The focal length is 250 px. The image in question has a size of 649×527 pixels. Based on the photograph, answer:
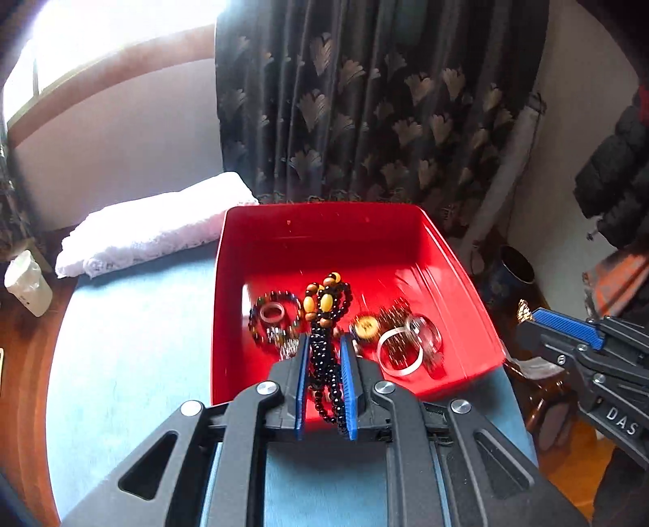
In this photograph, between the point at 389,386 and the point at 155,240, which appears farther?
the point at 155,240

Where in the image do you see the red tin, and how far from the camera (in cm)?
(446, 260), 26.8 cm

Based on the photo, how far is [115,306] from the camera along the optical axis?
0.741ft

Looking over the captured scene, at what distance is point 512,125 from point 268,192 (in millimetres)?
1093

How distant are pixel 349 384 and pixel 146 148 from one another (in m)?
1.080

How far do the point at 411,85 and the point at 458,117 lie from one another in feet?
0.770

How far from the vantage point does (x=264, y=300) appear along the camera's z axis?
259 millimetres

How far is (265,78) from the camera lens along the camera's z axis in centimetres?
53.3

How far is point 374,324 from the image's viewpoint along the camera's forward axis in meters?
0.253

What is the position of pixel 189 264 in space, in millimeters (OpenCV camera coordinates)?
(-173, -15, 284)

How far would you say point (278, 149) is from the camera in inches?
28.51

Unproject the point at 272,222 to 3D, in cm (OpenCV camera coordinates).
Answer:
(-6.2, -6.3, 28.8)

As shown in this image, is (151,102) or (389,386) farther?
(151,102)

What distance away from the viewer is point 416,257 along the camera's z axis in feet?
1.089

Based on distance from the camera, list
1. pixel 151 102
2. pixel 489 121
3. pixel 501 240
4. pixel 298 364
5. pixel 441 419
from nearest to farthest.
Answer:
pixel 441 419 → pixel 298 364 → pixel 151 102 → pixel 489 121 → pixel 501 240

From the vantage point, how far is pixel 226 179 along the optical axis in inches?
14.01

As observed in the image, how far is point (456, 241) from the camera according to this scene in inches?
46.00

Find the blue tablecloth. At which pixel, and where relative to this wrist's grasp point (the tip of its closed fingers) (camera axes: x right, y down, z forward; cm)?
(130, 345), offset (-21.1, 4.1, 7.1)

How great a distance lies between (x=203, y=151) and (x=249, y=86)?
31.1 cm

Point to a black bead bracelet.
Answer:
[325, 320]
